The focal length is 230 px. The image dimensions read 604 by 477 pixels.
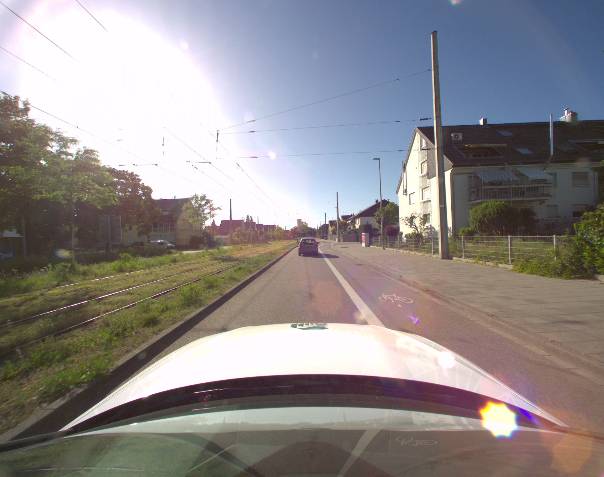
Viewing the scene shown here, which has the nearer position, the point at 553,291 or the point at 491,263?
the point at 553,291

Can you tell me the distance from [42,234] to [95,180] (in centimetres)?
1928

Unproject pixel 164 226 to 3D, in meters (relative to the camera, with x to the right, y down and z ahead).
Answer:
(-33.66, -2.55, 53.74)

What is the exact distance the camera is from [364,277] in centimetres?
877

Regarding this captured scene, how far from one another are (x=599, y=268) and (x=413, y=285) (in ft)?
15.0

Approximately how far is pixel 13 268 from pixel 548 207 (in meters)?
39.1

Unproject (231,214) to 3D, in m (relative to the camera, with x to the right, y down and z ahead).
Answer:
(-18.24, -5.44, 55.23)

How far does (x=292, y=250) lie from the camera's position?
2750 centimetres

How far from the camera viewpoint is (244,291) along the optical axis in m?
6.70

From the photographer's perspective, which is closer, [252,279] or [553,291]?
[553,291]

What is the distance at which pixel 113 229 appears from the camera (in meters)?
21.7

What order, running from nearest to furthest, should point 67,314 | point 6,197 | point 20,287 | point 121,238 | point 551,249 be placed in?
point 67,314 → point 551,249 → point 20,287 → point 6,197 → point 121,238

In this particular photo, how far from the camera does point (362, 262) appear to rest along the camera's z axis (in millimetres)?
13441

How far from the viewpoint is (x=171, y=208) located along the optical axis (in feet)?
167

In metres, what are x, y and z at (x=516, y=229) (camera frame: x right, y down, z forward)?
(16.59, -0.63, 17.84)

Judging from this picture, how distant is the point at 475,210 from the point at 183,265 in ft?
66.5

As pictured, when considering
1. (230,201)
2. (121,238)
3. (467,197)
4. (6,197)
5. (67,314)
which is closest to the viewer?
(67,314)

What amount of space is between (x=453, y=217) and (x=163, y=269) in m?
22.1

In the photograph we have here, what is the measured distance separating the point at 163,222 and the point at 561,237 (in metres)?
56.8

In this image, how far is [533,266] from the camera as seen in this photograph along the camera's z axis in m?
7.33

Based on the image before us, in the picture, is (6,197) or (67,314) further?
(6,197)

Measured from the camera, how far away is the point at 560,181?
64.3 feet

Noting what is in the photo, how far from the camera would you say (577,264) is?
642cm
